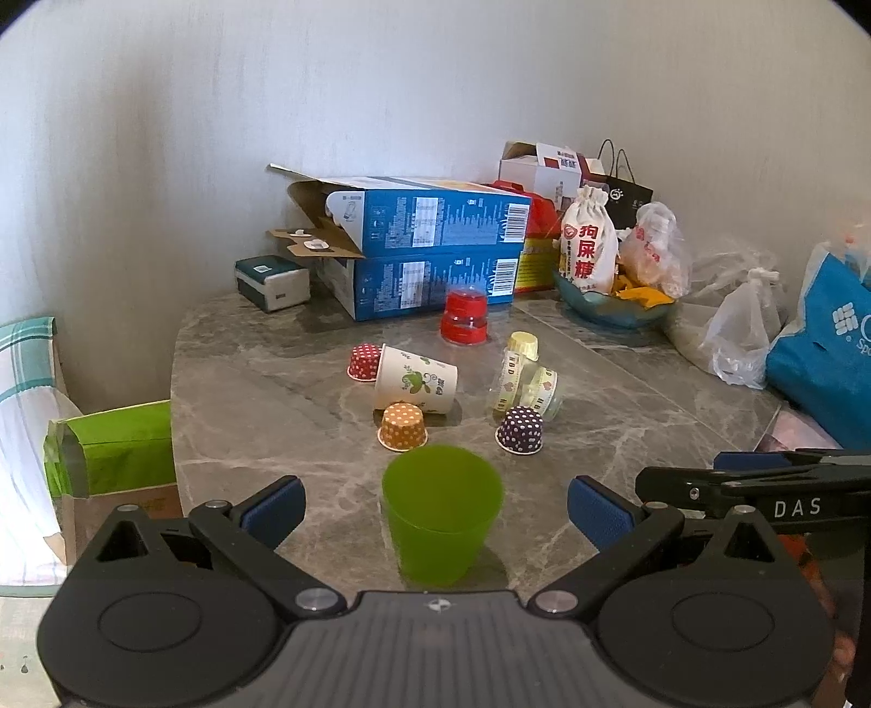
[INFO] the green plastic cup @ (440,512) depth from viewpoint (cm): 25.0
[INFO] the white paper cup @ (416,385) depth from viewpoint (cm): 38.6
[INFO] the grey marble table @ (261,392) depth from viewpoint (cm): 42.9
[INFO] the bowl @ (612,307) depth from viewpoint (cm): 60.9
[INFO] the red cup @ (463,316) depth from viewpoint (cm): 54.0
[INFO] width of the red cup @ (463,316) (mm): 61
